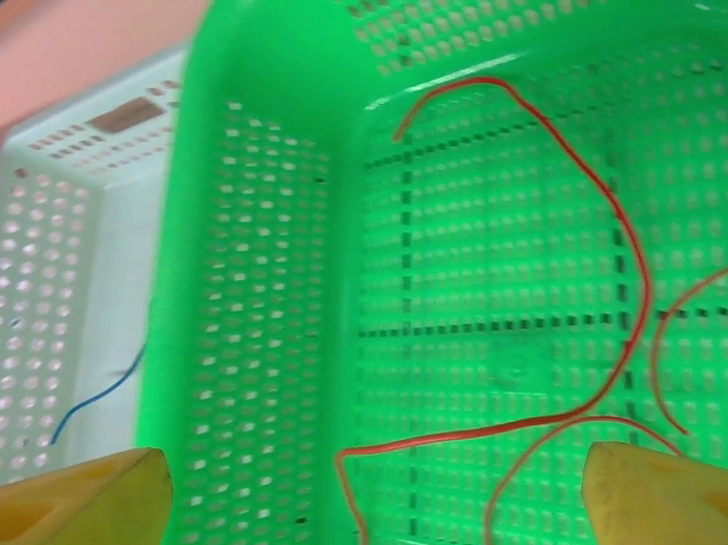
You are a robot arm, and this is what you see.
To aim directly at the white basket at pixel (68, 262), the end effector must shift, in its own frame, down.
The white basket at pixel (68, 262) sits 0.397m from the gripper's fingertips.
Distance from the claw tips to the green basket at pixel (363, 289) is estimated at 0.175m.
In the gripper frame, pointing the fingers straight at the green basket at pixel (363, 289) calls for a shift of 0.004m to the left and 0.042m down.
